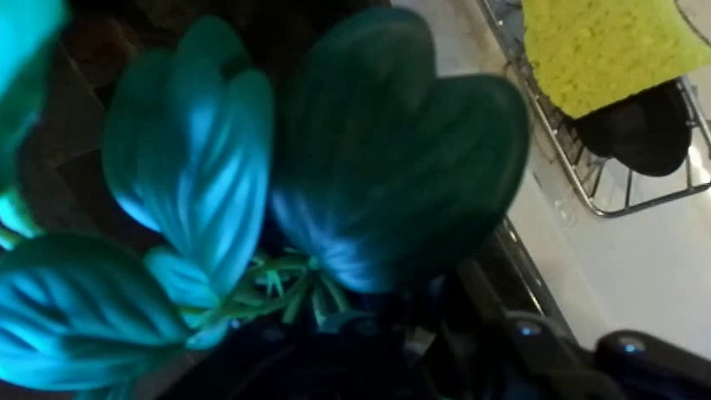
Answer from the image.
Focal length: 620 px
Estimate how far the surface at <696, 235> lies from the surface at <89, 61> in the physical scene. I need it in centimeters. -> 43.6
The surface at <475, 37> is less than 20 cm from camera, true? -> no
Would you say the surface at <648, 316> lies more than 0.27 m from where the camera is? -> yes
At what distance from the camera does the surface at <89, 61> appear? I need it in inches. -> 13.4
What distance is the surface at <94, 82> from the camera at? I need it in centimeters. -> 33.7
